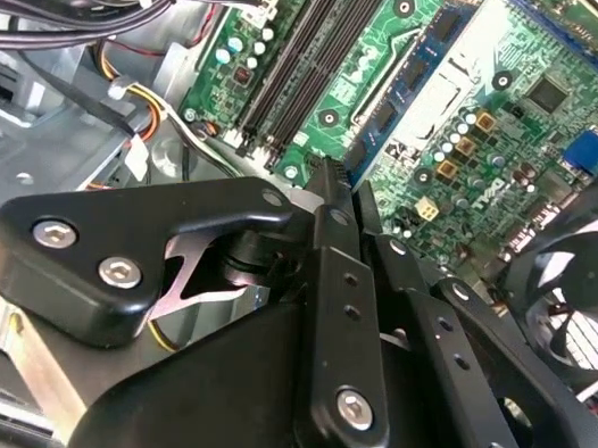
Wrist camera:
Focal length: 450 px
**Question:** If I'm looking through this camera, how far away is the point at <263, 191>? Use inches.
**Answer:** About 4.7 in from the camera.

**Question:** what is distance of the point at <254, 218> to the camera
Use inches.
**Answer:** Around 4.3 in.

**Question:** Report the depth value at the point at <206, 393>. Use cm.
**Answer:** Close to 6.5 cm.

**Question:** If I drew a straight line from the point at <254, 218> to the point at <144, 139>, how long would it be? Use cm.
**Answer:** Just about 17.0 cm.

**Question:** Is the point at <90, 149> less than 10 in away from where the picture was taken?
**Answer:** Yes.

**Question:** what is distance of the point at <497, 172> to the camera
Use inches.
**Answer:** Around 11.6 in.

